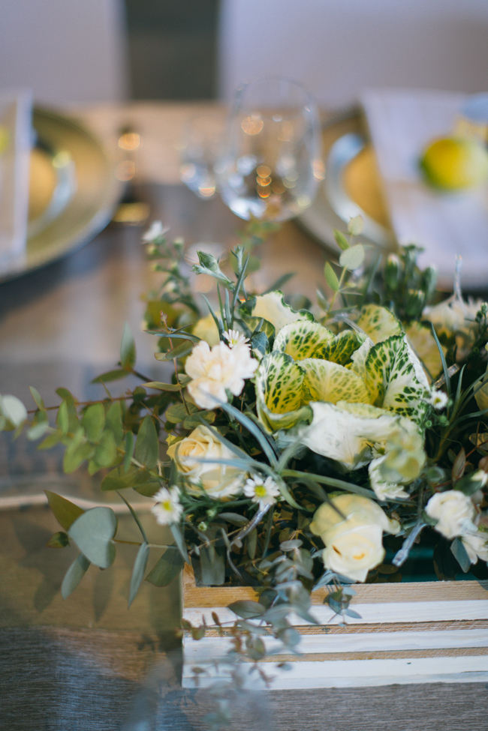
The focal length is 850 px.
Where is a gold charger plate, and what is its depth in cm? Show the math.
Position in the image: (347, 184)
Edge pixels: (337, 250), (346, 111)
Size in the image = √((346 - 337)² + (250 - 111)²) = 139 px
True size ≈ 15.8 cm
Distance = focal length × true size / size in the image = 850 × 15.8 / 139 = 96.6 cm
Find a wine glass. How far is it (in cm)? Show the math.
Position in the image: (271, 151)
Edge pixels: (262, 219), (278, 78)
Size in the image = √((278 - 262)² + (219 - 78)²) = 142 px
True size ≈ 14.9 cm
Distance = focal length × true size / size in the image = 850 × 14.9 / 142 = 89.2 cm
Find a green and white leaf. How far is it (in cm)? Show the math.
Position in the image: (356, 432)
Edge pixels: (299, 429), (419, 437)
Size in the image = √((419 - 299)² + (437 - 429)²) = 120 px
True size ≈ 7.4 cm
Distance = focal length × true size / size in the image = 850 × 7.4 / 120 = 52.4 cm
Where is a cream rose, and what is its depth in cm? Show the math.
Position in the image: (352, 534)
Edge pixels: (344, 492), (359, 580)
Size in the image = √((359 - 344)² + (580 - 492)²) = 89 px
True size ≈ 5.5 cm
Distance = focal length × true size / size in the image = 850 × 5.5 / 89 = 52.5 cm
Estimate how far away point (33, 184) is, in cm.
95.4
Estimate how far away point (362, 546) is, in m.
0.521
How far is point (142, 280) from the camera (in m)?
0.885
